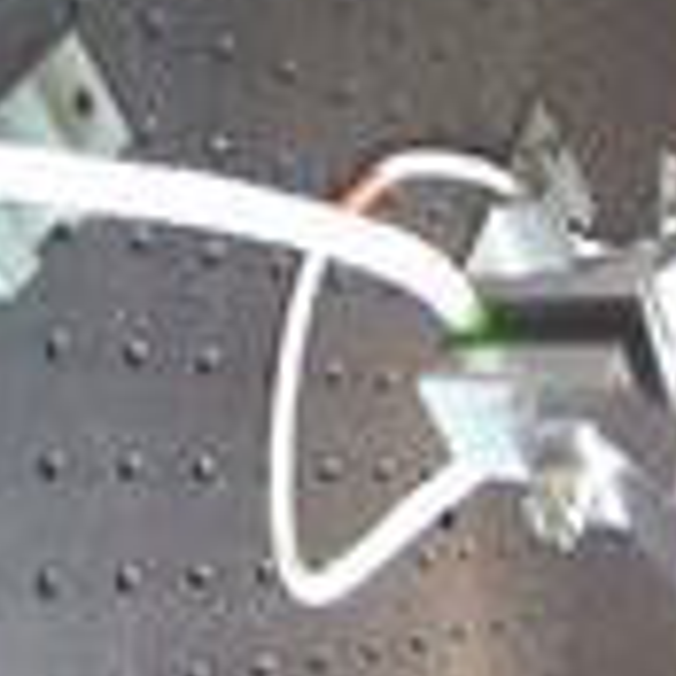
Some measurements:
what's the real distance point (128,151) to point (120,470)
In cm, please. 7.0 cm
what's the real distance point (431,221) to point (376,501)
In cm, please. 8.3 cm
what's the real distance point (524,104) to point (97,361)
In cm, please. 21.5 cm
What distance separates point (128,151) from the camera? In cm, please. 23.0 cm
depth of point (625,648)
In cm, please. 40.9 cm
